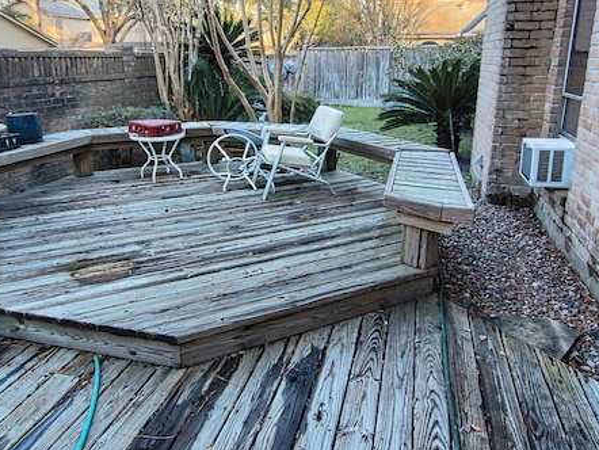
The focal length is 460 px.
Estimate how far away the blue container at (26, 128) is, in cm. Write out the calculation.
Edge pixels: (6, 128), (42, 128)
True span ≈ 28.6 cm
Span in pixels = 42 - 6 = 36 px
Depth = focal length × true span / span in pixels = 460 × 28.6 / 36 = 365.4 cm
